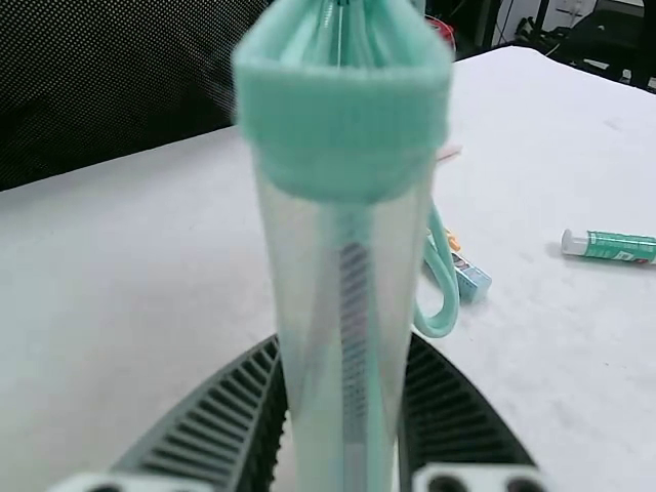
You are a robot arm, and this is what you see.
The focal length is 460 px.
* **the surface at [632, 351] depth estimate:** 11.2 inches.
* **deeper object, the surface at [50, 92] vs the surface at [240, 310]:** The surface at [50, 92].
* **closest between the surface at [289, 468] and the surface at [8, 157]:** The surface at [289, 468].
